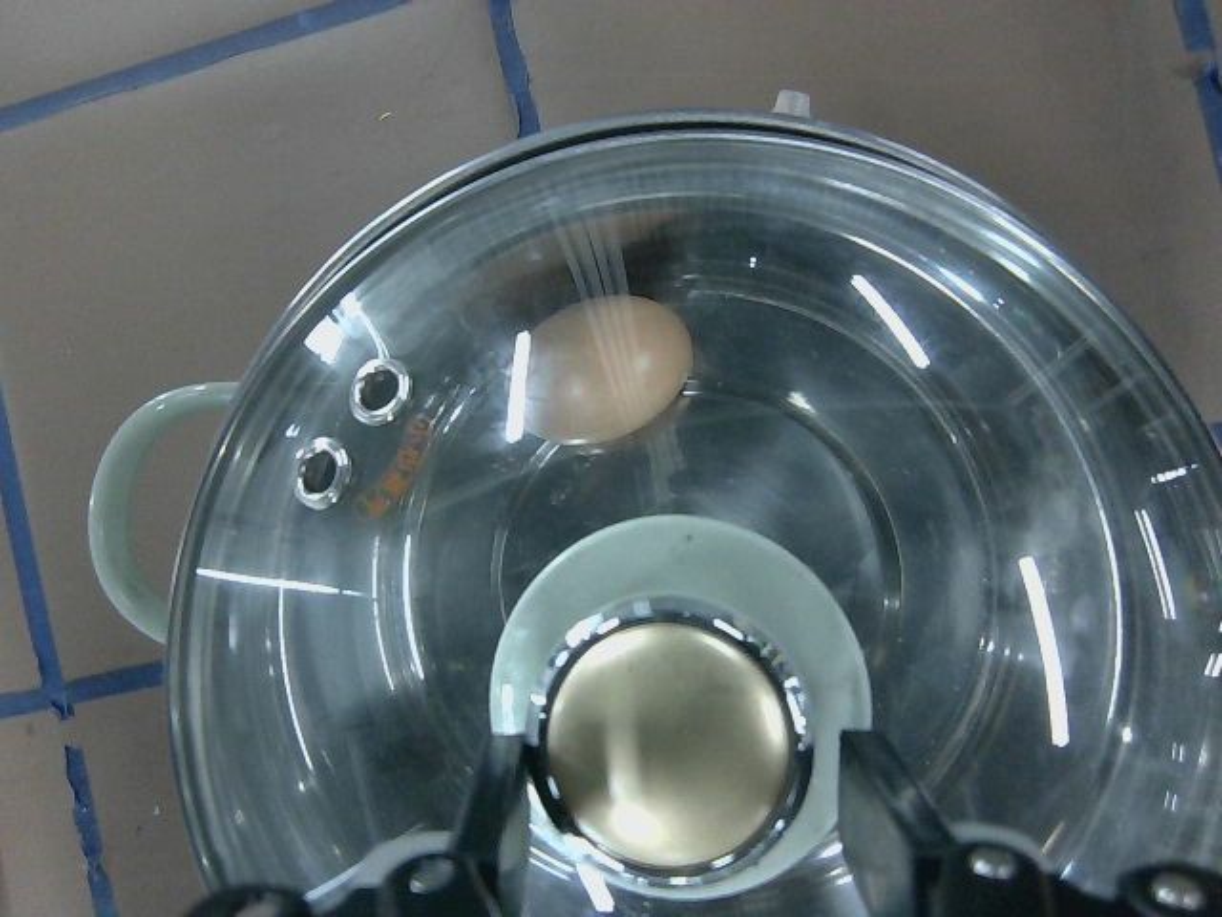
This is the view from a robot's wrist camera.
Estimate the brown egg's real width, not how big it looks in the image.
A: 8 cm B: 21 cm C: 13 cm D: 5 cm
D

